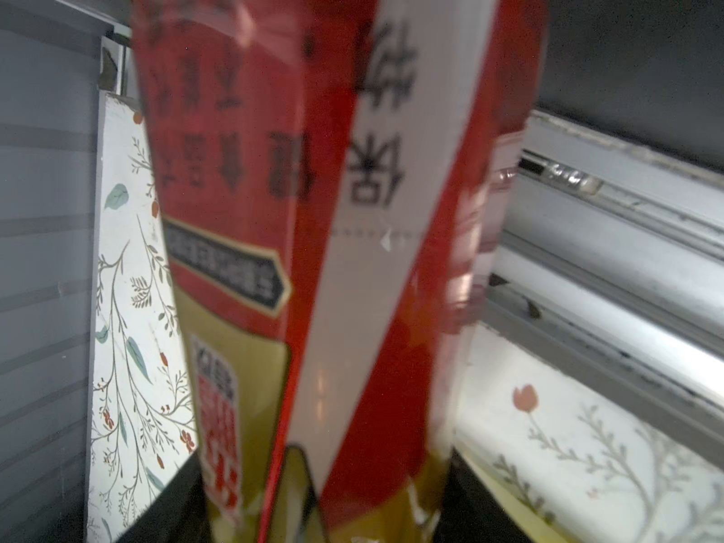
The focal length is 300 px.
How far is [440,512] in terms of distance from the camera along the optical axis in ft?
0.223

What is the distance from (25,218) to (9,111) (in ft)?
0.209

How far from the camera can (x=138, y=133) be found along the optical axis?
0.464 ft

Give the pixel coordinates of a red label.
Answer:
[322, 235]

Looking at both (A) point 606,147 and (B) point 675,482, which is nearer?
(B) point 675,482

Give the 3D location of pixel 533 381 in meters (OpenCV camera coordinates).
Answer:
(0.048, 0.029, 0.094)

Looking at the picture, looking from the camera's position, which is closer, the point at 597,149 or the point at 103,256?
the point at 597,149

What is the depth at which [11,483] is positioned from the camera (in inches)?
10.25

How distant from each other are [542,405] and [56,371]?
36.0 centimetres

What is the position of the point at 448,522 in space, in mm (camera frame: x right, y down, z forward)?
(17, 48, 65)

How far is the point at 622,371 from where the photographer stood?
100 millimetres

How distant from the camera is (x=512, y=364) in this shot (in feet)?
0.312

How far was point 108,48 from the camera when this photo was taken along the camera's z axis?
0.162 metres

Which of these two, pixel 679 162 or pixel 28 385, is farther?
pixel 28 385

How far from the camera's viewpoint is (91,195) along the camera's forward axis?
0.203 meters

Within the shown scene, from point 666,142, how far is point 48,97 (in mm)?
293

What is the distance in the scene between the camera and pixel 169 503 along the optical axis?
0.055m

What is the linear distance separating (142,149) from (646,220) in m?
0.213
